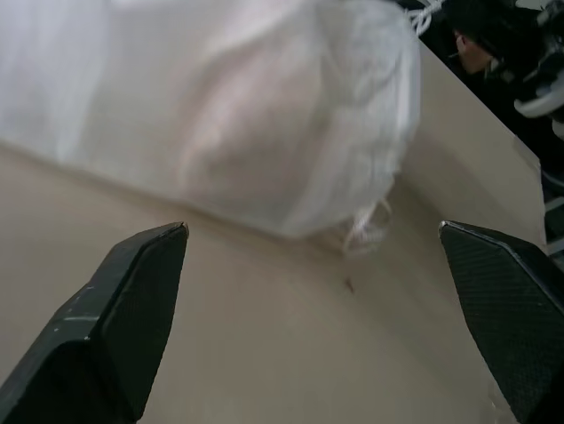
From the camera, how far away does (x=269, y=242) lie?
188 mm

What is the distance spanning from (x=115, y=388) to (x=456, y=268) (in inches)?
3.34

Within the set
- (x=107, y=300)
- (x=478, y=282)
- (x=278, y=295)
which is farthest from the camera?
(x=278, y=295)

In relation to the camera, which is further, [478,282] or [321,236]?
[321,236]

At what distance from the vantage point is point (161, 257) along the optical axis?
0.079m

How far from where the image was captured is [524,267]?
6.8cm

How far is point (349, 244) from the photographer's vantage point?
0.725 feet

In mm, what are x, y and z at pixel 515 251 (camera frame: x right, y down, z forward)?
(48, 8, 72)

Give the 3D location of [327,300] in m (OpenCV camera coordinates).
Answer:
(0.024, 0.048, 0.187)

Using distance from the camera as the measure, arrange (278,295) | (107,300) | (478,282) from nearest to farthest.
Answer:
(107,300), (478,282), (278,295)

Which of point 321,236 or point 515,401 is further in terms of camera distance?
point 321,236

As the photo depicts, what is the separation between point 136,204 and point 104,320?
100 millimetres

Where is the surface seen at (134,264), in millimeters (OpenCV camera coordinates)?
(-29, 10, 68)

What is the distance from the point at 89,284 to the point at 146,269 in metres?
0.011

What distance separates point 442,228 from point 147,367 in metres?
0.084

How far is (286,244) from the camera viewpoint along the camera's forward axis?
7.66 inches

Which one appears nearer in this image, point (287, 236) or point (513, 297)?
point (513, 297)

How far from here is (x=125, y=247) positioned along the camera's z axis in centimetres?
7.5

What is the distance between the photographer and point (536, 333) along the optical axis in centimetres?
6.4

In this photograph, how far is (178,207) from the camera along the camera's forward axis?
16.2 cm

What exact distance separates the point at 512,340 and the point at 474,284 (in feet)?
0.053

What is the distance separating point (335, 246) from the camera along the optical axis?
21.4cm
